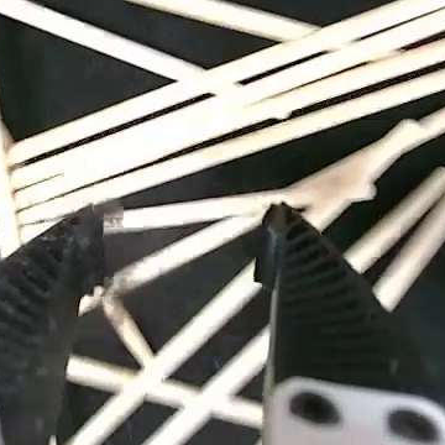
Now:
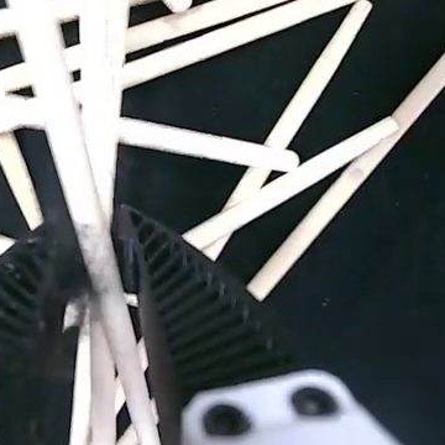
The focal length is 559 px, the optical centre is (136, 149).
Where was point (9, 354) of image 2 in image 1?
on the gripper
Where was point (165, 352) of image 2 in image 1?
on the gripper
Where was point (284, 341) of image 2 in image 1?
on the gripper
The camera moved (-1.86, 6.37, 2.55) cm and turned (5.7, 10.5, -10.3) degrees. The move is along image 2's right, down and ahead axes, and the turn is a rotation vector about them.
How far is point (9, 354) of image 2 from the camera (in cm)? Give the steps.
Match in image 1: it moves with the camera, so can't triangulate
Depth ≈ 9.0 cm
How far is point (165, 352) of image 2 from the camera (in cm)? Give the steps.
Match in image 1: it moves with the camera, so can't triangulate
Depth ≈ 9.3 cm
